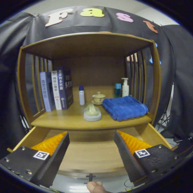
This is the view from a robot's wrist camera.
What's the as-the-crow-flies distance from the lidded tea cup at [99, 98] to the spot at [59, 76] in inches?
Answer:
I get 10.5 in.
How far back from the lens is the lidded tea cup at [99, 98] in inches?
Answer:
It's 20.2 in away.
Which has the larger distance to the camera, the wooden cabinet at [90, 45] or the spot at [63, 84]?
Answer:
It would be the spot at [63, 84].
